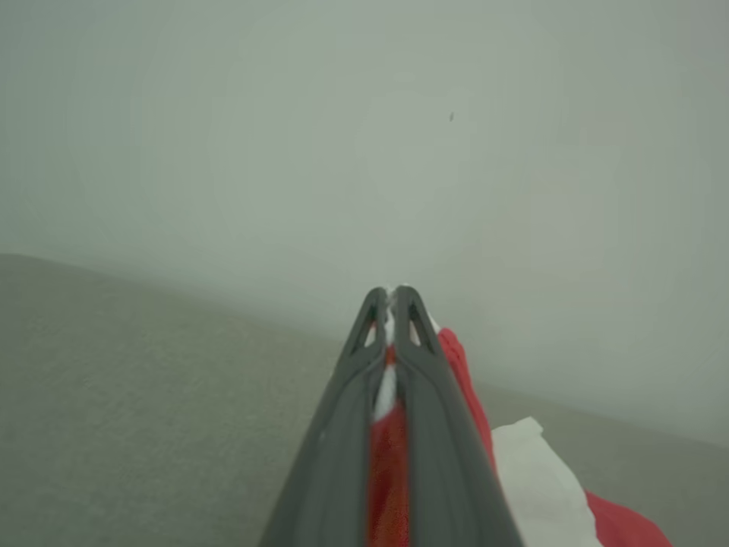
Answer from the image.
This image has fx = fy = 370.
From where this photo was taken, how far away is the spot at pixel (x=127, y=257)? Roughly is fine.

roughly 51 cm

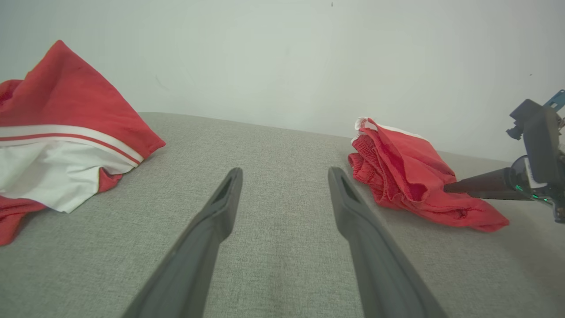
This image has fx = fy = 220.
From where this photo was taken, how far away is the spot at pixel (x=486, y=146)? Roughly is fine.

roughly 63 cm

